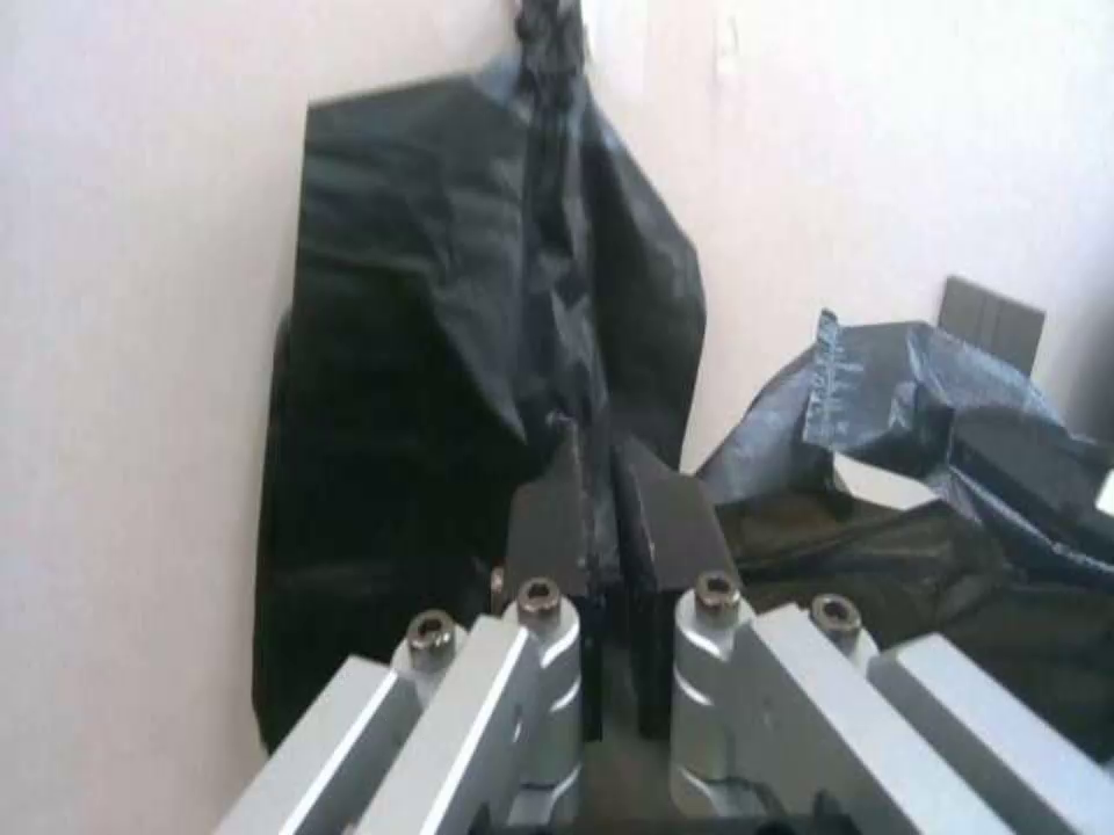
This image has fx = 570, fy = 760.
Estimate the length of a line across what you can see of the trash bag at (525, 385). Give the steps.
Real size ≈ 26.4 cm
Opposite edges: (285, 359), (690, 404)
Size in the image = √((690 - 285)² + (404 - 359)²) = 407 px
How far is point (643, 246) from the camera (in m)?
0.373
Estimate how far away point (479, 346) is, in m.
0.320
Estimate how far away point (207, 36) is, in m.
0.316
